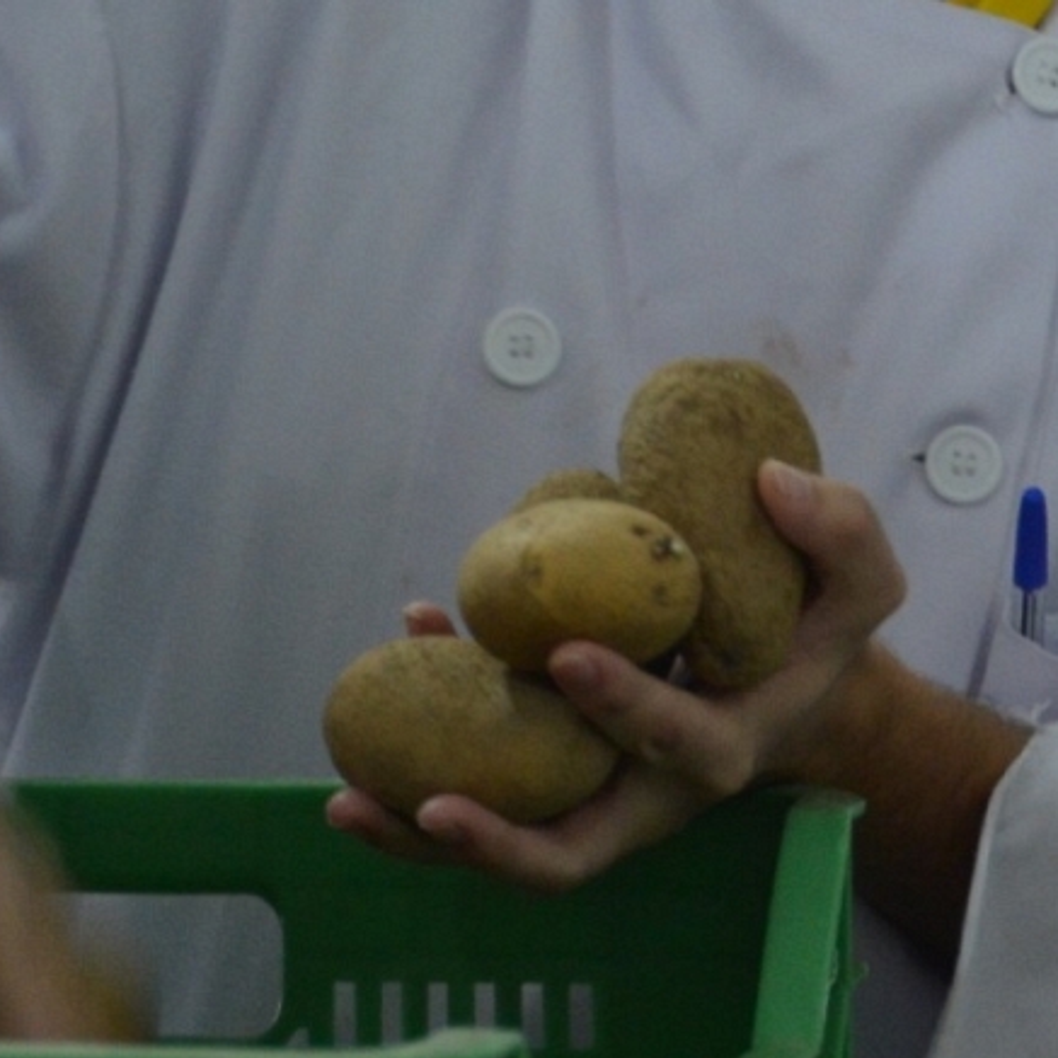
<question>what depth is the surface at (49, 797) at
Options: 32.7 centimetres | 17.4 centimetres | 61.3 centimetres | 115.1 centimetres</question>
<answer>115.1 centimetres</answer>
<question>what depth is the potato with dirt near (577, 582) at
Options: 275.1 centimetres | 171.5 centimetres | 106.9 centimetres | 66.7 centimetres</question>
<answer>106.9 centimetres</answer>
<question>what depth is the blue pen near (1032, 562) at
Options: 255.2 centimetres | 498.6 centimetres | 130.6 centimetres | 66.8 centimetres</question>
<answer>130.6 centimetres</answer>
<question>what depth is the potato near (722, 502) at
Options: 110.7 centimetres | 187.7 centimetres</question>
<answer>110.7 centimetres</answer>
